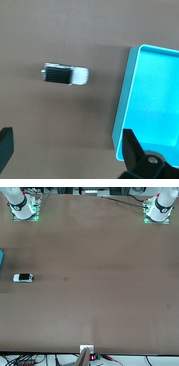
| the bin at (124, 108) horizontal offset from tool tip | 13 cm right. |
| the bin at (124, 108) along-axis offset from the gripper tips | 33 cm. |
